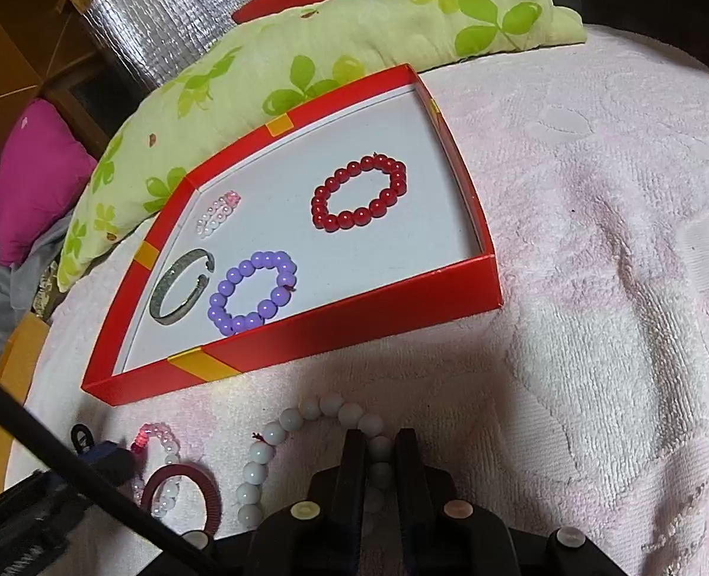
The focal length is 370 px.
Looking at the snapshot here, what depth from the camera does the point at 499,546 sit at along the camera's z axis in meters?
0.06

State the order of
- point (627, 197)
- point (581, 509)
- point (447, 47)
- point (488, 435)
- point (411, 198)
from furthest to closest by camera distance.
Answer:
point (447, 47) → point (411, 198) → point (627, 197) → point (488, 435) → point (581, 509)

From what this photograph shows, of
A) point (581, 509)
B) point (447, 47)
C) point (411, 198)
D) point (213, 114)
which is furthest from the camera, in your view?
point (213, 114)

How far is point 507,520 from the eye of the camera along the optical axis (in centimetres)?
8.6

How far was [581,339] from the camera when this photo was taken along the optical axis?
0.11 meters

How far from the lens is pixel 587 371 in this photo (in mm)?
104

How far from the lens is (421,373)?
5.21 inches

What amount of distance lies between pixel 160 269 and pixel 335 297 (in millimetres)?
213

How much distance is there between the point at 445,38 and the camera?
12.46 inches

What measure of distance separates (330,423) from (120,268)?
1.365 ft

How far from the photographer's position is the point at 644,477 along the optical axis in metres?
0.07

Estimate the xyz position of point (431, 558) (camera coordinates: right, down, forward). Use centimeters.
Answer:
(1.6, 5.6, 6.0)

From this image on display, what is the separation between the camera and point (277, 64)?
353 mm

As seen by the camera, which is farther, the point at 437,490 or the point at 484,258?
the point at 484,258

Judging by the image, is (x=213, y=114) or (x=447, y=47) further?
(x=213, y=114)

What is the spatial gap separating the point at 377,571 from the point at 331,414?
2.50 inches

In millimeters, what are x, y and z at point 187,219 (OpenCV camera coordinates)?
(-171, -75, 345)

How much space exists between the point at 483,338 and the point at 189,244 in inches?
10.29

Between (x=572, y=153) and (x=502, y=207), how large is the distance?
0.07 meters

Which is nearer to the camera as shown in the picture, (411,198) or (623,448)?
(623,448)

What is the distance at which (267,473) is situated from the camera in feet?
0.44

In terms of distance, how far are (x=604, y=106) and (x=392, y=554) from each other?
0.30 m

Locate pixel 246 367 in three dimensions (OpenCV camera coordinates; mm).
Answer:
(-52, 37, 166)
